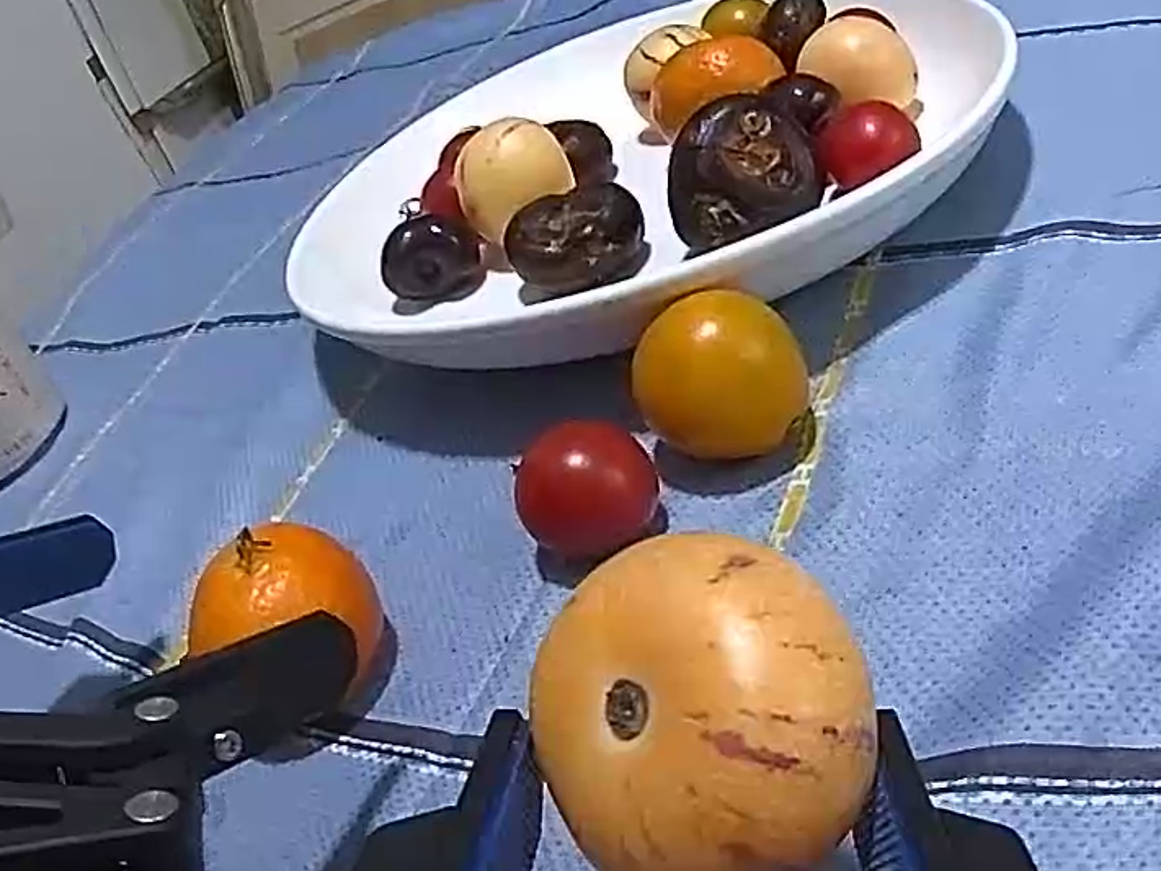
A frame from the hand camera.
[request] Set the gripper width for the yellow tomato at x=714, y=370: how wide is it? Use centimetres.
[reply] Roughly 3.7 cm.
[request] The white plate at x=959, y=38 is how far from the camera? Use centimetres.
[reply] Roughly 31.2 cm.
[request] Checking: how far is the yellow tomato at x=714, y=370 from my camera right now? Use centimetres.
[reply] Roughly 21.3 cm.
